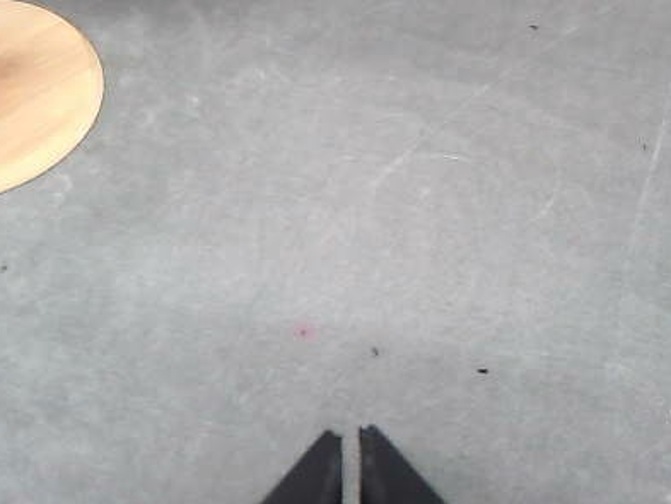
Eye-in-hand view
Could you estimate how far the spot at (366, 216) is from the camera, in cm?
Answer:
41.8 centimetres.
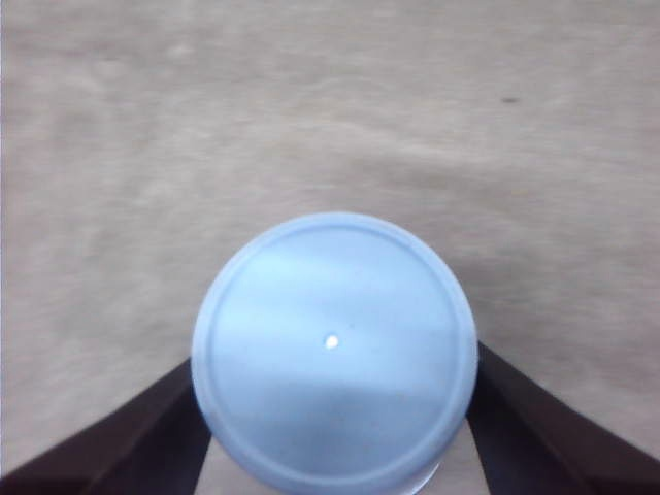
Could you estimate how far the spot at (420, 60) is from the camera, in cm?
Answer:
25.1 centimetres.
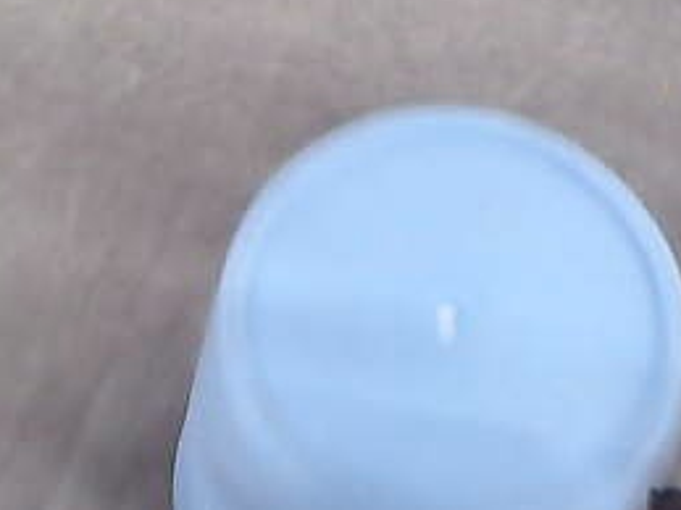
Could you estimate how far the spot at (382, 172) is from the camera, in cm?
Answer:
15.2 centimetres.
